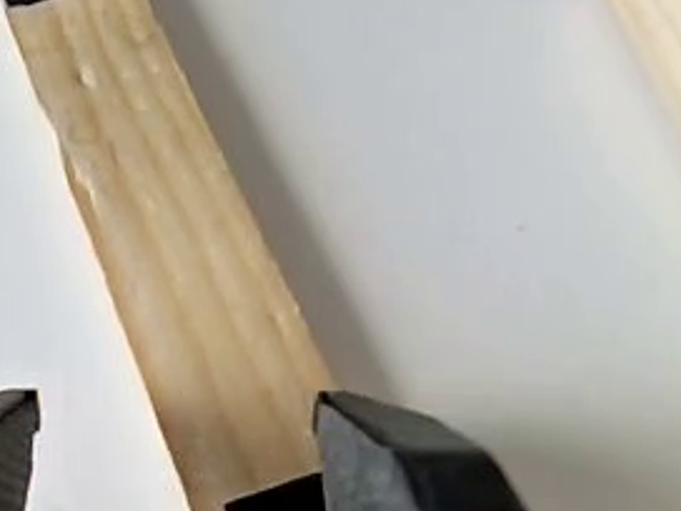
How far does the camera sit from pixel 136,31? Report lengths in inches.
5.6 inches
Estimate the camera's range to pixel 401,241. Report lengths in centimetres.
13.7 centimetres
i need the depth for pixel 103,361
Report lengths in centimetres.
11.8 centimetres
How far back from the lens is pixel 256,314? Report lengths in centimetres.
11.8 centimetres
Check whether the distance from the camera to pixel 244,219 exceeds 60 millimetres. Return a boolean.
True
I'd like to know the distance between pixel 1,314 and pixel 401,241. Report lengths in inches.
2.7 inches
